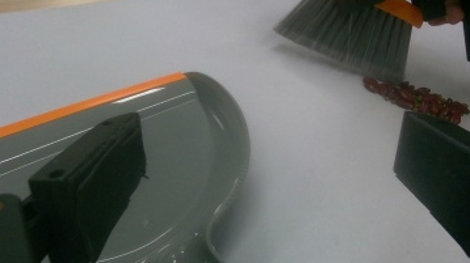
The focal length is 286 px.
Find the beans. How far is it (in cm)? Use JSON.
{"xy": [415, 98], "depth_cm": 27.5}
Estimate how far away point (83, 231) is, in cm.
6.1
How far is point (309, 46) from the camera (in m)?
0.292
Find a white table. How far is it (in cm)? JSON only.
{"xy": [160, 34], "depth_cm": 31.3}
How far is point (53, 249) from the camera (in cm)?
6.0
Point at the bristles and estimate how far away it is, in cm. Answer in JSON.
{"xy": [348, 31], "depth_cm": 28.2}
